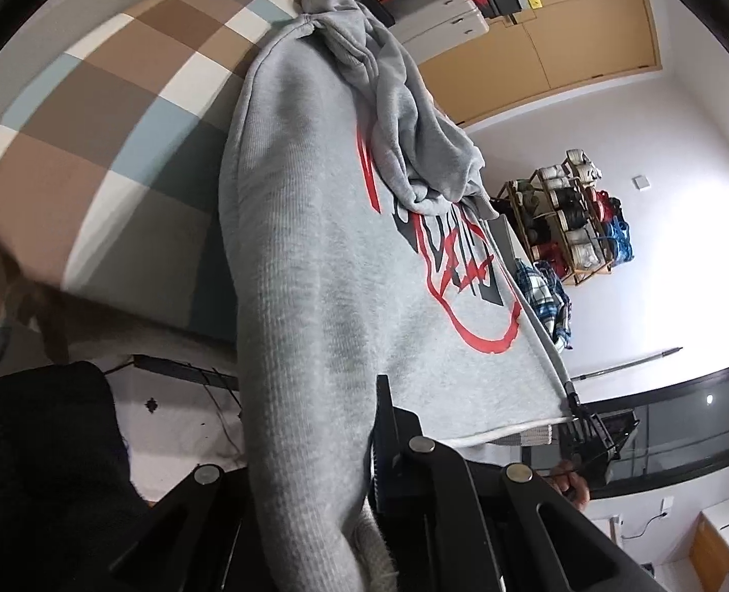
Seen from the camera, point (278,96) lies further off than point (340,461) by about 8 centimetres.
Seen from the camera, point (557,143) lies further off than point (571,359) by about 26 centimetres.
In the real scene, point (219,145) and point (340,461) are separated by 16 centimetres, point to point.
The camera is separated from point (219,145) by 14 centimetres.
Of point (608,254) and point (226,126), the one with the larger depth is point (608,254).
